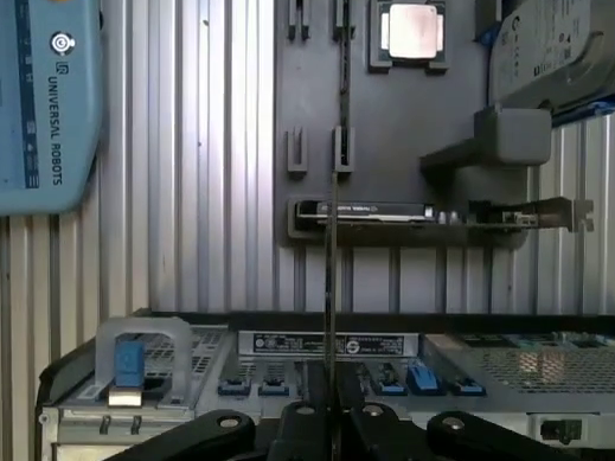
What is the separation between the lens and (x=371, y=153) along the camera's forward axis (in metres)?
0.38

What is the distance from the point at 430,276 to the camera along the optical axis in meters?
0.39

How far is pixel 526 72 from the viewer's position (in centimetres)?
32.8

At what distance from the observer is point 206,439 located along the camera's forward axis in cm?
9.2

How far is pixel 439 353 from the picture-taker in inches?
12.87

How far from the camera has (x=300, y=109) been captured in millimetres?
375

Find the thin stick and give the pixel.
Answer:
(331,296)

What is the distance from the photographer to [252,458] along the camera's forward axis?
0.10 m

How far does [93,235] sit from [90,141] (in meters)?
0.08

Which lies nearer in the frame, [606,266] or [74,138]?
[74,138]

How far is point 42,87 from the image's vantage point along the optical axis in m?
0.33

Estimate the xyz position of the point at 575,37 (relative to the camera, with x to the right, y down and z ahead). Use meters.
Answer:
(0.158, -0.114, 0.277)

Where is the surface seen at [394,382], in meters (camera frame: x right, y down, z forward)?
(0.047, 0.083, 0.256)

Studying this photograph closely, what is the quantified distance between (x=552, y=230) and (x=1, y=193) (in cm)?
43.9

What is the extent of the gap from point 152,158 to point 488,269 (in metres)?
0.29

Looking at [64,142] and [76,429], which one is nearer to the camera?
[76,429]

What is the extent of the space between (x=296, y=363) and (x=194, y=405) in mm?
132

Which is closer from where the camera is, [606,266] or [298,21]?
[298,21]
